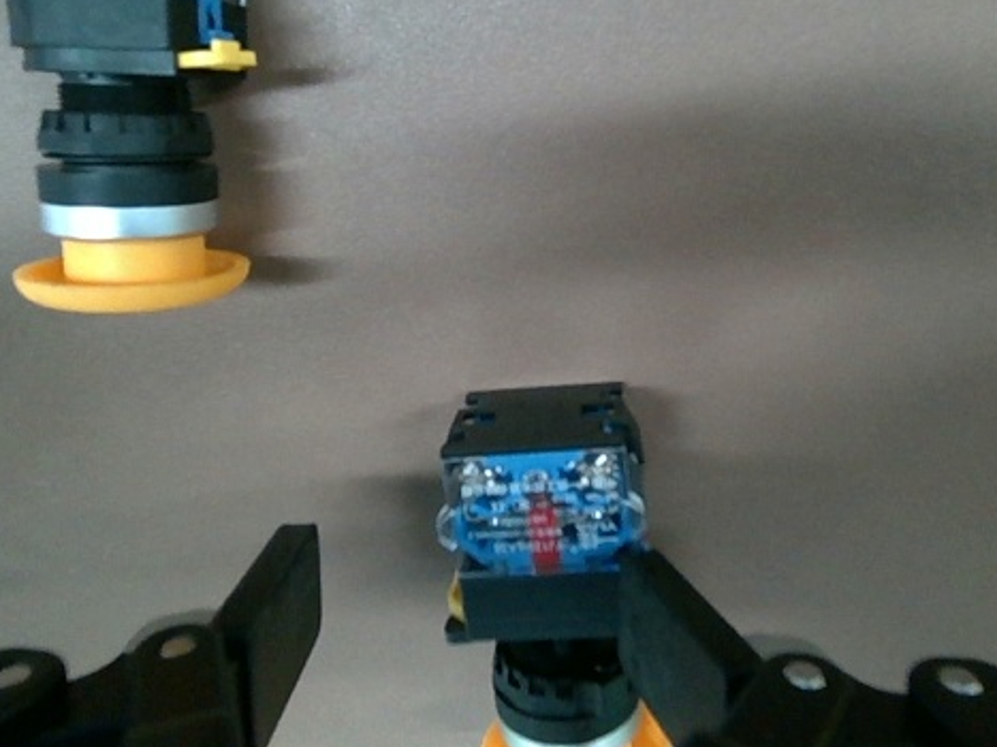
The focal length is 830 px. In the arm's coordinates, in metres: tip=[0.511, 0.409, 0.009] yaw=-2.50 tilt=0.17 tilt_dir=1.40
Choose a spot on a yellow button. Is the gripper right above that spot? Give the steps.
Yellow button: at (539, 543)
Spot straight below the gripper: (480, 568)
Error right in the picture ≈ 0.013 m
Error up in the picture ≈ 0.018 m
Picture right, in the arm's axes = (cos(yaw), sin(yaw)) = (cos(-2.50), sin(-2.50)) = (-0.801, -0.598)
Picture up, in the arm's axes = (-sin(yaw), cos(yaw)) = (0.598, -0.801)
Move = error right * picture right + error up * picture up = 0.013 * (-0.801, -0.598) + 0.018 * (0.598, -0.801) = (0.000, -0.022) m
Goal = tip + move = (0.511, 0.409) + (0.000, -0.022) = (0.511, 0.387) m
Distance to move = sqrt(0.000^2 + (-0.022)^2) = 0.022 m
Lined up (within 0.02 m)? 0.022 >= 0.02, so no
